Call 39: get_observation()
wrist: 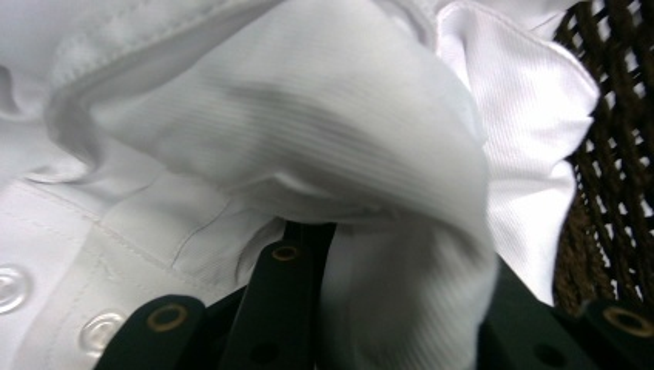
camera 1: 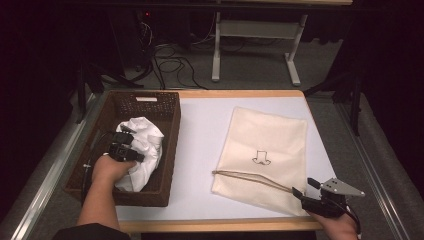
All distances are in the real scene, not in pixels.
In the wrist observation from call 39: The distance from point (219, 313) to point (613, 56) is 214 mm.
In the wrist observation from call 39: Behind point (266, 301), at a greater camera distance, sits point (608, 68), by 107 mm.
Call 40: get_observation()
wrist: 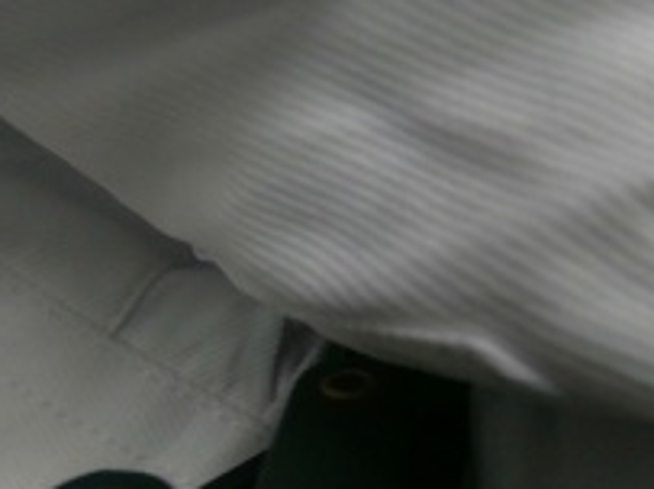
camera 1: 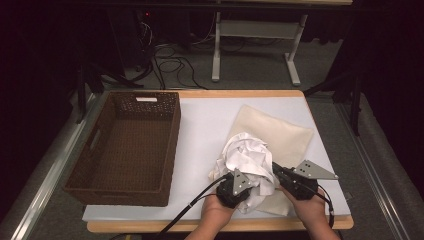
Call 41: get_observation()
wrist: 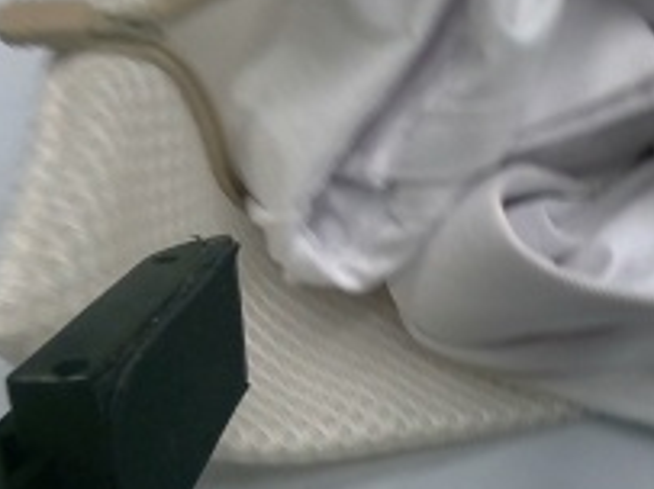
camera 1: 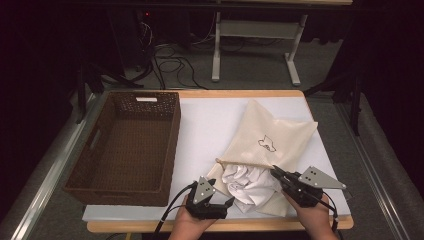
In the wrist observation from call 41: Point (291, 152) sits 147 mm from the camera.
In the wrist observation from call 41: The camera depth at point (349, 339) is 148 mm.
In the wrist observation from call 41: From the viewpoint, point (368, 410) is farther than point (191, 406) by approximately 52 mm.
